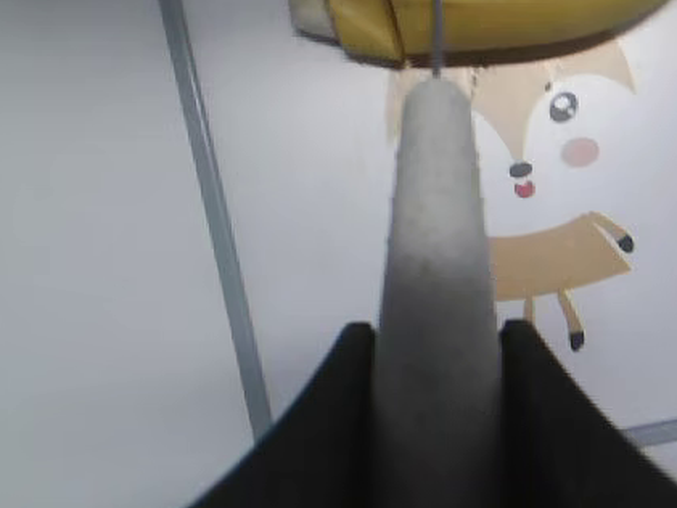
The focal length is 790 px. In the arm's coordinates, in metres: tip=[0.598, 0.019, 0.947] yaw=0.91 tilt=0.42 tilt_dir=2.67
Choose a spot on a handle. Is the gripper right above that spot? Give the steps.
Handle: at (443, 282)
Going straight down, the gripper lands at: (440, 384)
Offset right in the image: about 0.002 m
Offset up in the image: about 0.017 m
Image right, in the arm's axes = (cos(yaw), sin(yaw)) = (cos(0.91), sin(0.91)) = (0.614, 0.790)
Image up, in the arm's axes = (-sin(yaw), cos(yaw)) = (-0.790, 0.614)
Move = offset right * image right + offset up * image up = 0.002 * (0.614, 0.790) + 0.017 * (-0.790, 0.614) = (-0.012, 0.012) m
Target = tip + move = (0.598, 0.019) + (-0.012, 0.012) = (0.586, 0.031) m
Distance to move = sqrt((-0.012)^2 + 0.012^2) = 0.017 m
Lined up (within 0.02 m)? 0.017 < 0.02, so yes
